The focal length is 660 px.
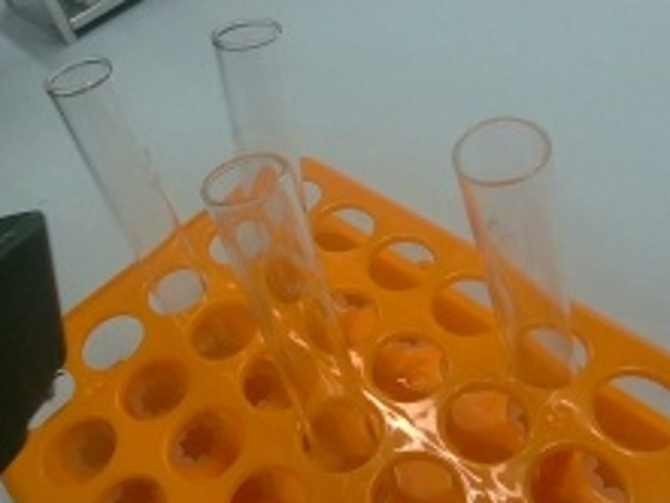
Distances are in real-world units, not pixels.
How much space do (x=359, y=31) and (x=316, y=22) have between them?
0.029m

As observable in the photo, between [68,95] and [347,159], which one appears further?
[347,159]

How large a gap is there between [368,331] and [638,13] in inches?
9.56

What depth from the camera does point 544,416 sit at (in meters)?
0.142

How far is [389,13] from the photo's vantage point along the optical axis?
1.167 ft

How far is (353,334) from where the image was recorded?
17.1 centimetres

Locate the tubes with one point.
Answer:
(286, 277)

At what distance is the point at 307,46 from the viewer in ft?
1.147

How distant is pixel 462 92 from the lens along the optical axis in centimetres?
30.0

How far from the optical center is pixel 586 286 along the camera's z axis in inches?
8.60

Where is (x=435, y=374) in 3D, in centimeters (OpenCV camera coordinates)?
(2.4, 2.9, 15.7)

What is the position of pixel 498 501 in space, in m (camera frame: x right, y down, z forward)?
(0.033, 0.050, 0.132)

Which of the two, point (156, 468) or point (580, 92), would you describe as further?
point (580, 92)

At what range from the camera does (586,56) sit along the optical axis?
30.0cm

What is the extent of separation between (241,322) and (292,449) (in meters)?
0.042

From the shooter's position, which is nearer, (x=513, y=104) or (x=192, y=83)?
(x=513, y=104)

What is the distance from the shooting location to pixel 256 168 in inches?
4.35

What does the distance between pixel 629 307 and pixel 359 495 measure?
119 mm
